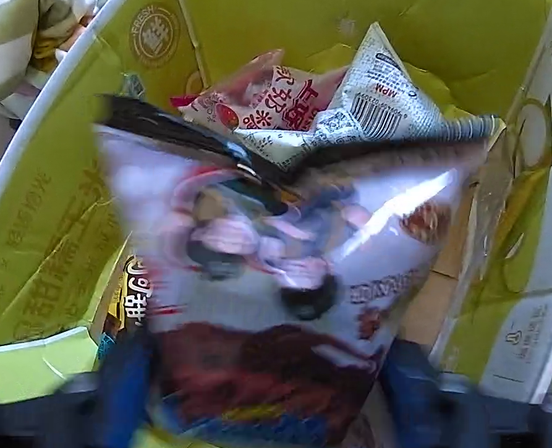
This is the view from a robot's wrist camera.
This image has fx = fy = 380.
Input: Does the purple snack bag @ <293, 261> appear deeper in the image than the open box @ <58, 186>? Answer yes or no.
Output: No.
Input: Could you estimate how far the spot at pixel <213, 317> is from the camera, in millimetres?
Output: 85 mm.
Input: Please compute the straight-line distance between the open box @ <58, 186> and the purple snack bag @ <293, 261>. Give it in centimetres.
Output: 18.3 cm.
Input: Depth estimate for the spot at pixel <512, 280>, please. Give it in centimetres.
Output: 14.2 cm.
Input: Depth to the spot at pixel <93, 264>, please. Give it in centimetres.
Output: 25.1 cm.
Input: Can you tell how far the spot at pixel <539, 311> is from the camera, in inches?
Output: 4.3 in.
